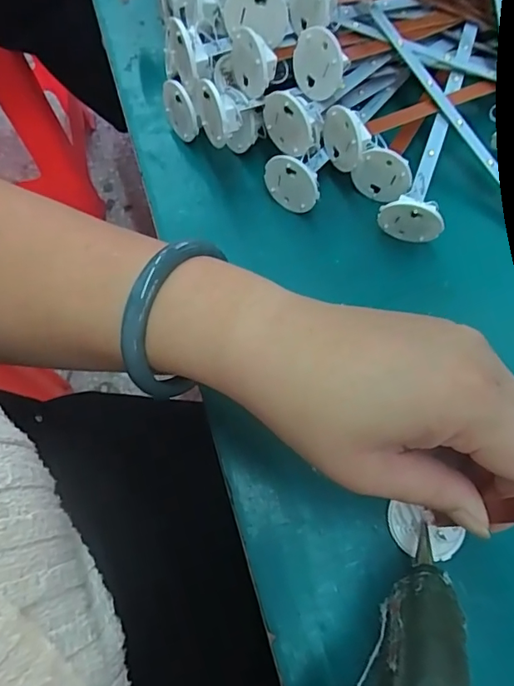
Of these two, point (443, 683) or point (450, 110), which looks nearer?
point (443, 683)

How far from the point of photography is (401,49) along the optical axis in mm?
330

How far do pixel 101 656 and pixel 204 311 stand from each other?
0.129 metres

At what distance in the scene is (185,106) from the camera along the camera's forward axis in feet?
1.096

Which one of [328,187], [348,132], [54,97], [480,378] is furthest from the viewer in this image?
[54,97]

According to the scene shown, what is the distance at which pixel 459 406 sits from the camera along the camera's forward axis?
0.164 metres

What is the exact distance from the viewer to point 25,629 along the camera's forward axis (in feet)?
0.479

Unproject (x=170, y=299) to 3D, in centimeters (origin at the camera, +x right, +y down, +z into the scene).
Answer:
(-3.4, -1.7, 19.8)

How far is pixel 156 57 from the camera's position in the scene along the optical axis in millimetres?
398

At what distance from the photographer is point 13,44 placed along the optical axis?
32.25 inches

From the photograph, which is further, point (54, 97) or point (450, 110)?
point (54, 97)

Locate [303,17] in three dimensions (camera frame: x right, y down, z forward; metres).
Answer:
(0.029, -0.203, 0.314)

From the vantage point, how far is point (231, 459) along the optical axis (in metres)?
0.272

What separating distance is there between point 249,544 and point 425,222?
210 millimetres

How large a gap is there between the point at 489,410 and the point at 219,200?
0.237m

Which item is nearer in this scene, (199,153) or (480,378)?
(480,378)

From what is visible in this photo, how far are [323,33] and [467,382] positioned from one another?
23.3 cm

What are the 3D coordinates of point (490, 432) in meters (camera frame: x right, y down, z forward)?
(0.077, 0.030, 0.167)

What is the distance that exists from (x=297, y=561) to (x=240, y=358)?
0.131 m

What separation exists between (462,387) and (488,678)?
0.169 metres

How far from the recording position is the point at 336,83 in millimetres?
306

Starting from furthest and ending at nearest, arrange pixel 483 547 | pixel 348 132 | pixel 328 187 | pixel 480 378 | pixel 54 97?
1. pixel 54 97
2. pixel 328 187
3. pixel 348 132
4. pixel 483 547
5. pixel 480 378

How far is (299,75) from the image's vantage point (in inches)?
12.50
